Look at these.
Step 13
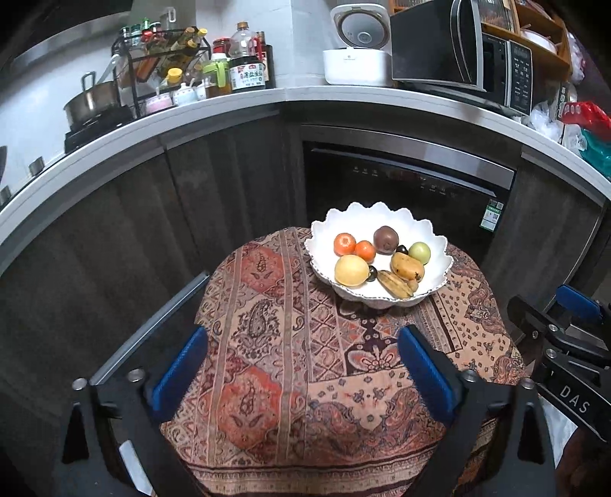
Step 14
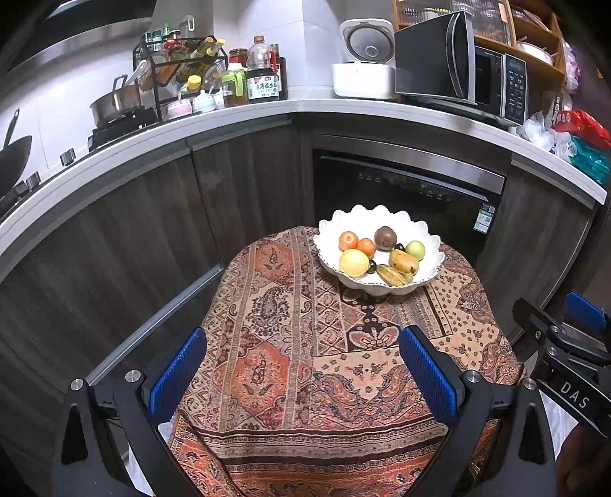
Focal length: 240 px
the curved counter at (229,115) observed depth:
44.3cm
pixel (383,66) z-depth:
58.9cm
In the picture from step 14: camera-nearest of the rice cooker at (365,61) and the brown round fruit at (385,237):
The brown round fruit
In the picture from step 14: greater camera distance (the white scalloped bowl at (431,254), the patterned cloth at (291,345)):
The white scalloped bowl
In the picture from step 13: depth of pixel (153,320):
45.8cm
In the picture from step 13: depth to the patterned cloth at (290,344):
35.3cm
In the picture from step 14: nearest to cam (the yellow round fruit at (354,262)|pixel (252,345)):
Pixel (252,345)
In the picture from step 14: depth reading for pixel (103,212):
31.2cm
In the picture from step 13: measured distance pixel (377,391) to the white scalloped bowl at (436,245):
31.4cm
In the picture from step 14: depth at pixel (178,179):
43.1cm
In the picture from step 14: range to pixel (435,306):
41.1cm
